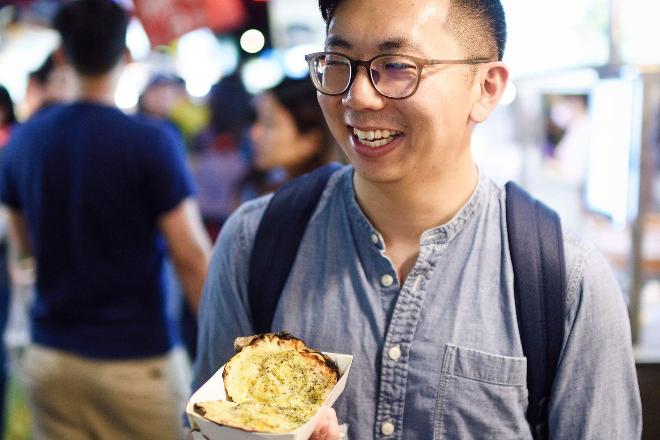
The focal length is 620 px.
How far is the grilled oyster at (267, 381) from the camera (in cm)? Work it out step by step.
Edge pixels: (287, 331), (228, 425)
Physical size: about 22.0 cm
Size in pixels = sqrt((287 - 228)^2 + (425 - 331)^2) = 111 px
Distance from the camera = focal length * physical size / size in pixels = 620 * 22.0 / 111 = 122.9 cm
